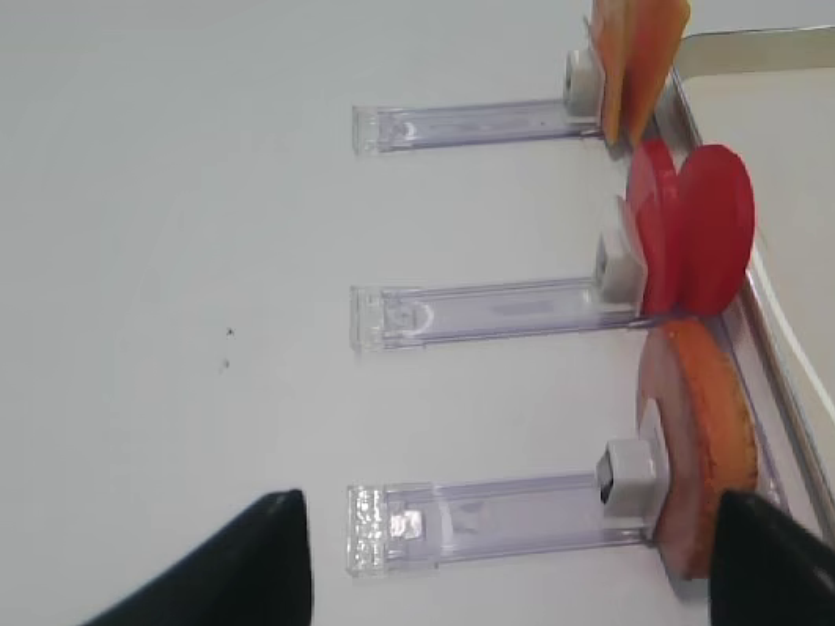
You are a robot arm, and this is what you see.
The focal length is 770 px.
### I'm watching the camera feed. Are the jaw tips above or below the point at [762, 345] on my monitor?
Below.

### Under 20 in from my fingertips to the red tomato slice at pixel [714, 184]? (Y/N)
Y.

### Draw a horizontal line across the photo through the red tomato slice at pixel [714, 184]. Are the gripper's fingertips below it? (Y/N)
Y.

